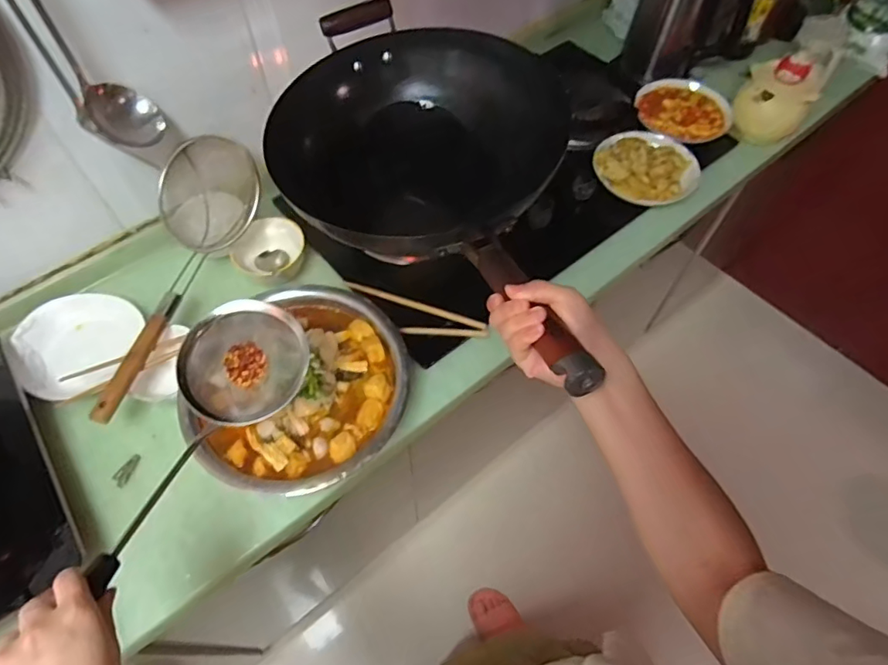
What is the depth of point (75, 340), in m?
0.772
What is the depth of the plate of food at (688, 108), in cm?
100.4
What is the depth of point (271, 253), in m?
0.823
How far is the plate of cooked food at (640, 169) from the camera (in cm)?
92.4
